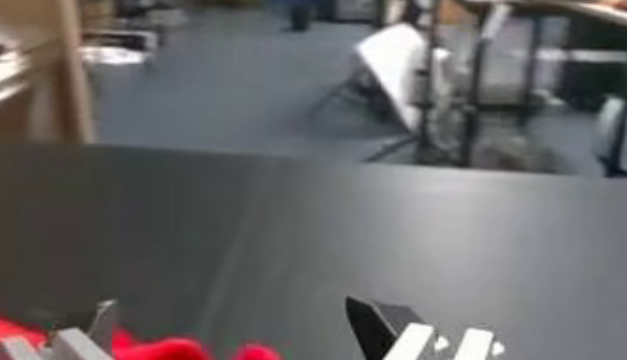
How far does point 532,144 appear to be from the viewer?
301.3 cm

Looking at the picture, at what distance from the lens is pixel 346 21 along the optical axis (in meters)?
6.20

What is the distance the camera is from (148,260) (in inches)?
17.17

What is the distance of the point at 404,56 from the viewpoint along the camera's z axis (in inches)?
131.01

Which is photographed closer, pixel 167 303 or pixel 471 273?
pixel 167 303

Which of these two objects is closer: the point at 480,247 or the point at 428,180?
the point at 480,247

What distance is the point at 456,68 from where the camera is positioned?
3497 mm

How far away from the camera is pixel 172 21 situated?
19.093ft

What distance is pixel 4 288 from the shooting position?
0.39 m

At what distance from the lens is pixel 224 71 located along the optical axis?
14.297 ft

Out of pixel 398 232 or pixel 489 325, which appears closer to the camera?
pixel 489 325

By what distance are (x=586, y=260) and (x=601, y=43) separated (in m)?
3.61

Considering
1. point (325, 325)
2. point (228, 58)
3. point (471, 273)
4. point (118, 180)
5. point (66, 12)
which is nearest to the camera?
point (325, 325)

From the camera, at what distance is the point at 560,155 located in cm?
294.3

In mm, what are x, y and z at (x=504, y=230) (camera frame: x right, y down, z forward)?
(144, 39, 505)

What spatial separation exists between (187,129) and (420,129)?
4.412 ft

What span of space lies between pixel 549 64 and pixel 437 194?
141.75 inches

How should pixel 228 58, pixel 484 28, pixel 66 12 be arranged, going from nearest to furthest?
pixel 66 12 → pixel 484 28 → pixel 228 58

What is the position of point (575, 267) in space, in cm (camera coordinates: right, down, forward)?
(17.6, 6.0, 45.8)

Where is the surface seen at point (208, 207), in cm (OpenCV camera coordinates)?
(-9.1, 2.4, 51.6)

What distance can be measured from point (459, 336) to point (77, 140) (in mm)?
957

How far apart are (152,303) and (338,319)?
119mm

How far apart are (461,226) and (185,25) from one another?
6018 mm
